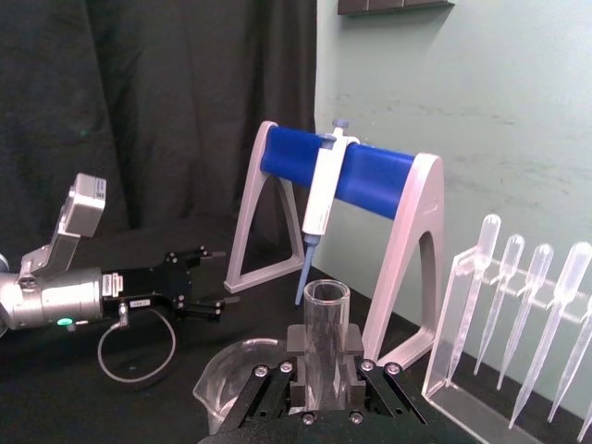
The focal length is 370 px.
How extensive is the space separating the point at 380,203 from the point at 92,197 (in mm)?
281

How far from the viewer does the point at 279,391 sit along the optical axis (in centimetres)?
12.8

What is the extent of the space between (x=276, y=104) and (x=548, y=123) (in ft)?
1.86

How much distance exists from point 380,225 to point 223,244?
0.40 meters

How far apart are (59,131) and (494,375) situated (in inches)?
31.92

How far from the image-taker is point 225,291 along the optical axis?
2.007ft

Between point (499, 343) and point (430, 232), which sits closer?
point (430, 232)

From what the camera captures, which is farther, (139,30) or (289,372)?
(139,30)

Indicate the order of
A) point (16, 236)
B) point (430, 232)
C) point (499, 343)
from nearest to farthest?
point (430, 232) < point (16, 236) < point (499, 343)

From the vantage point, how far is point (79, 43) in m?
0.64

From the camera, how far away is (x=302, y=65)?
2.903ft

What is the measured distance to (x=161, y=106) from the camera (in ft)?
2.55

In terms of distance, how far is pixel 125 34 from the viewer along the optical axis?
2.255 feet

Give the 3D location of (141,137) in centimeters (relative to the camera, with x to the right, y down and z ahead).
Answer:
(-32.9, -18.3, 77.8)

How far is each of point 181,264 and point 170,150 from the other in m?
0.45

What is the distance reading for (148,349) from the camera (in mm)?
479

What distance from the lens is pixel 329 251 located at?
1.10 meters

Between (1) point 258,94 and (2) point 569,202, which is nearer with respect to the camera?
(2) point 569,202

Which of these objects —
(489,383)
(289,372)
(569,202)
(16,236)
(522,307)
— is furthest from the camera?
(16,236)

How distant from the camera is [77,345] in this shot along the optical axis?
481 mm

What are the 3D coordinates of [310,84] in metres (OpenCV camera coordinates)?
(0.037, -0.348, 0.915)

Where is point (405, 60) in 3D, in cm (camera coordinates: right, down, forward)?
(23.1, -34.1, 76.1)

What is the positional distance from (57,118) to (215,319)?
1.688 feet
